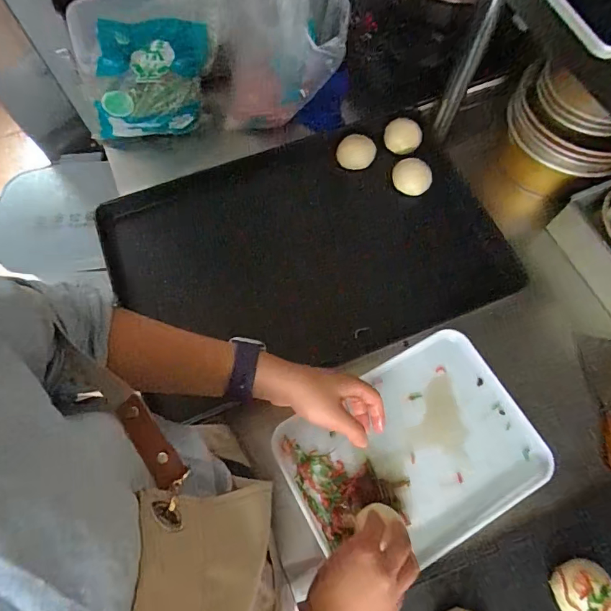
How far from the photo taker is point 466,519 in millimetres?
555

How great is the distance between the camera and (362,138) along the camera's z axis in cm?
73.4

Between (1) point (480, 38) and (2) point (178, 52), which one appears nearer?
(1) point (480, 38)

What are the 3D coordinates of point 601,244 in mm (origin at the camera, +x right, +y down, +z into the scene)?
(467, -97, 672)

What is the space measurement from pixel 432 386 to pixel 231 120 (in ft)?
1.877

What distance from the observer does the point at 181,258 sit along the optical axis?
2.569 feet

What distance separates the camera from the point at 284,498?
1.815 ft

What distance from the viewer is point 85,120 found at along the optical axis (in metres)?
1.095

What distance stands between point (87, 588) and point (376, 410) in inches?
14.25

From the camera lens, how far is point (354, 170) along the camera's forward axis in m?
0.752

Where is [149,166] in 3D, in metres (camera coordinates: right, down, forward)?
(-0.294, -0.263, 0.802)

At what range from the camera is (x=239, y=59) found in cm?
72.1

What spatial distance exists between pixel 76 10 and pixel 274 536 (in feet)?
2.951

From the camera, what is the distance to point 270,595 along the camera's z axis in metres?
0.385

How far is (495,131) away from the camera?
0.722m

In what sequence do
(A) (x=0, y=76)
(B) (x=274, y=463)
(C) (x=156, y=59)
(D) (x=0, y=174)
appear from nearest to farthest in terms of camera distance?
(B) (x=274, y=463)
(C) (x=156, y=59)
(A) (x=0, y=76)
(D) (x=0, y=174)

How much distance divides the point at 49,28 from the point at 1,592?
1.109 m

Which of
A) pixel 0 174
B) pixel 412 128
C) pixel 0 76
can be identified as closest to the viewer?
pixel 412 128

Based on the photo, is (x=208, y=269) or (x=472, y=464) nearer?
(x=472, y=464)

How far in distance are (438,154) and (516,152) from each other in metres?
0.127

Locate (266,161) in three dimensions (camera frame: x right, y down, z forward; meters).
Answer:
(-0.067, -0.245, 0.724)

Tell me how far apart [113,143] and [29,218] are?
507 millimetres

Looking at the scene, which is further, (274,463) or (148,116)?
(148,116)
